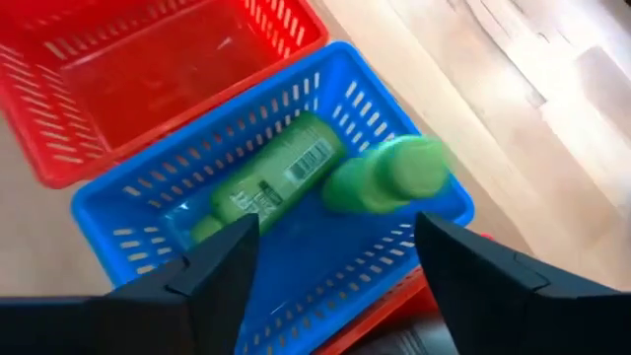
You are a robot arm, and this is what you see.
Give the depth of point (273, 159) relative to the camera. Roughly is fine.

About 18 centimetres.

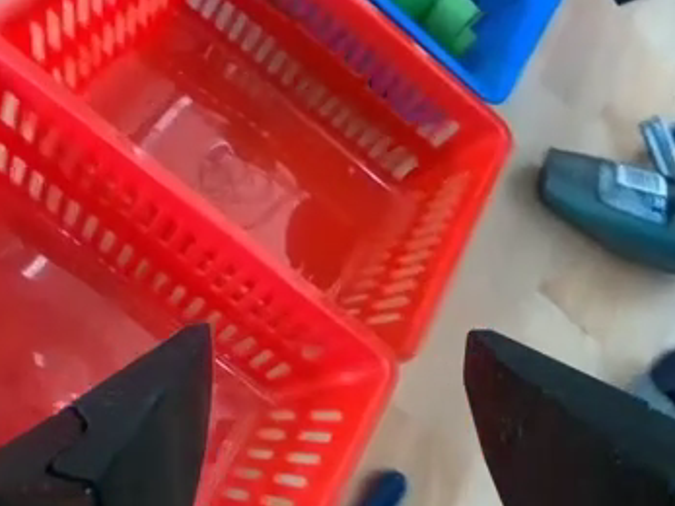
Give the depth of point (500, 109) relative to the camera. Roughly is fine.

About 34 centimetres.

